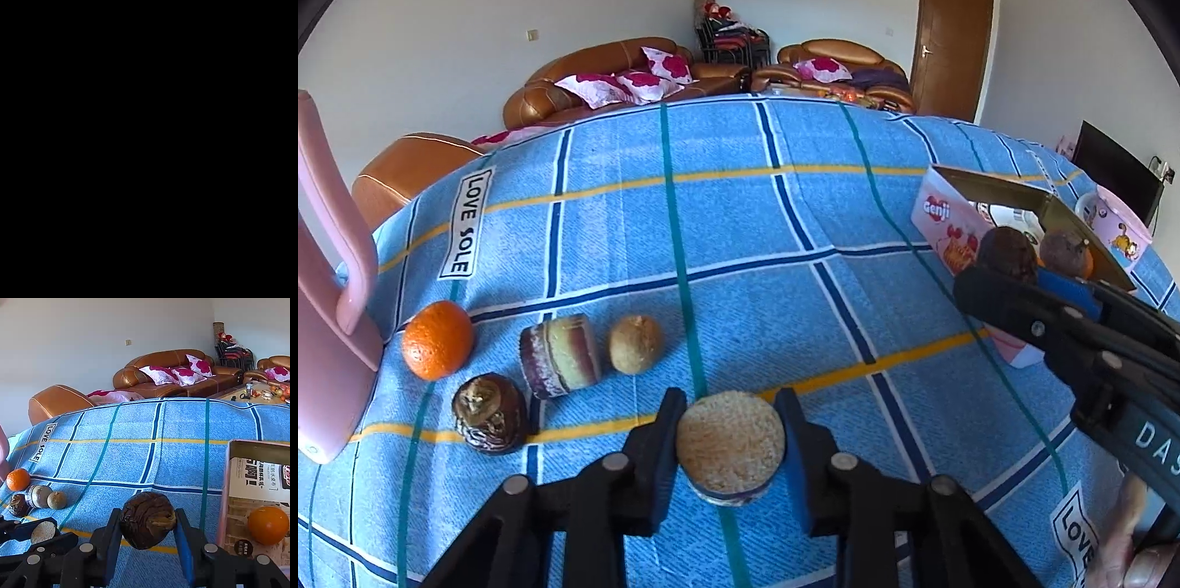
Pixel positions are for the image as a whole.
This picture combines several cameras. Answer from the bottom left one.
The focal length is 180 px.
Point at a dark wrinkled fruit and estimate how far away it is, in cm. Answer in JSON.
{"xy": [148, 524], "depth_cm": 10.0}
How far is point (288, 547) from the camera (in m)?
0.12
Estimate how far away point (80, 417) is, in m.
0.33
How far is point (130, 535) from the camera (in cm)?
10.1
